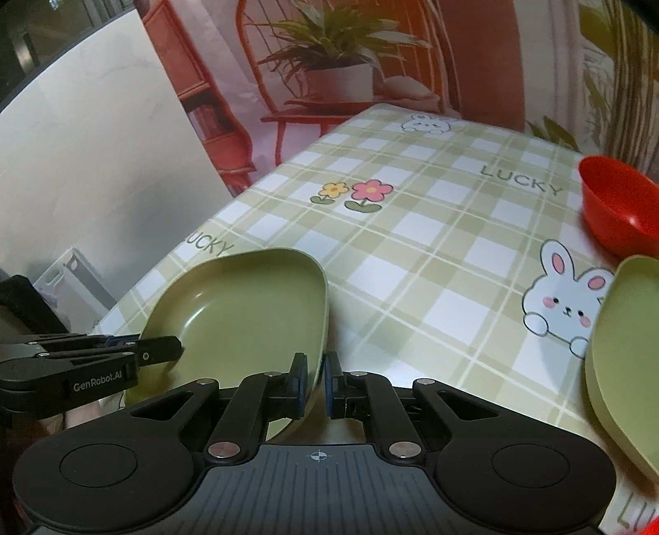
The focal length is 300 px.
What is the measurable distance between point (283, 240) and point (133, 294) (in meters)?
0.19

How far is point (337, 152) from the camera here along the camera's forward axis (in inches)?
14.93

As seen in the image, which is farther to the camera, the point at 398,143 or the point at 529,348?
the point at 398,143

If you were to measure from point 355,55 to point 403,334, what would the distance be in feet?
1.59

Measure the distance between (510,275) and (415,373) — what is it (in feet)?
0.36

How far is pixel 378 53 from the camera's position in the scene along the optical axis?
39.7cm

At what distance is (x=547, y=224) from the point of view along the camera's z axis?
0.22m

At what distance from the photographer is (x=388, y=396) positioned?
80mm

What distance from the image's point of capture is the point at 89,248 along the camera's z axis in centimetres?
85.5

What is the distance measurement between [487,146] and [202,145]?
0.94 m

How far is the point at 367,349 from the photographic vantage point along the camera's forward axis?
0.688 feet

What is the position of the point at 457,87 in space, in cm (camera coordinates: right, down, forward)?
(22.7, -31.7, 37.3)

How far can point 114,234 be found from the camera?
35.63 inches

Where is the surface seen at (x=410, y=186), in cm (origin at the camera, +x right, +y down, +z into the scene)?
(10.0, -10.5, 29.8)

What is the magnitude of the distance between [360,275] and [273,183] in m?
0.19

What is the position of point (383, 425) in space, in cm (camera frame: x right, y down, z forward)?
(1.6, 3.2, 6.5)

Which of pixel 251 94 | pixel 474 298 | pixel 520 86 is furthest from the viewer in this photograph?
pixel 251 94

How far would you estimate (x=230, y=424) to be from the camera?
64mm

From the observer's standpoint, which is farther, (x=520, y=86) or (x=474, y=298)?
(x=520, y=86)

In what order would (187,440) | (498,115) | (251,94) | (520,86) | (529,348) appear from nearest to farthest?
(187,440) < (529,348) < (520,86) < (498,115) < (251,94)

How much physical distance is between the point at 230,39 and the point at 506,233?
2.133ft

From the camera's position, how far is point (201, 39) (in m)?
0.51

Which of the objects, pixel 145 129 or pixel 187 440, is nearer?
pixel 187 440
